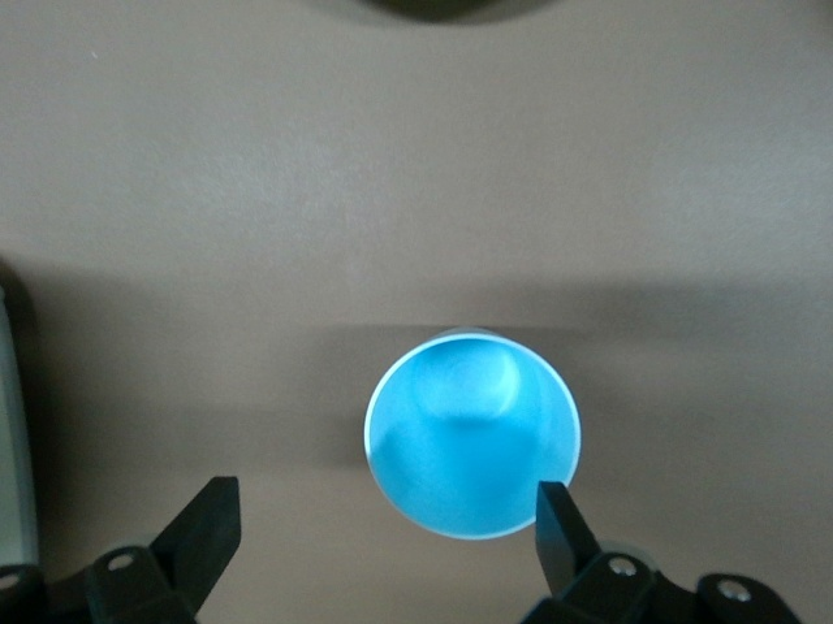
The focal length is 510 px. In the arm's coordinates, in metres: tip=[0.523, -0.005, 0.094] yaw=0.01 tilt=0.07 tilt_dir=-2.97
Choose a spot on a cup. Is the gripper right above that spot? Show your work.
Cup: at (474, 430)
Going straight down, the gripper lands at: (405, 449)
Error right in the picture: about 0.031 m
Error up in the picture: about -0.006 m, after correcting for the viewing angle (in raw pixels, the point is above the landing spot)
Picture right, in the arm's axes = (cos(yaw), sin(yaw)) = (cos(0.01), sin(0.01)) = (1.000, 0.010)
Picture up, in the arm's axes = (-sin(yaw), cos(yaw)) = (-0.010, 1.000)
Move = error right * picture right + error up * picture up = 0.031 * (1.000, 0.010) + (-0.006) * (-0.010, 1.000) = (0.031, -0.006) m
Target = tip + move = (0.523, -0.005) + (0.031, -0.006) = (0.554, -0.011) m
Length of the move = sqrt(0.031^2 + (-0.006)^2) = 0.032 m
Lined up (within 0.02 m)? 0.032 >= 0.02, so no
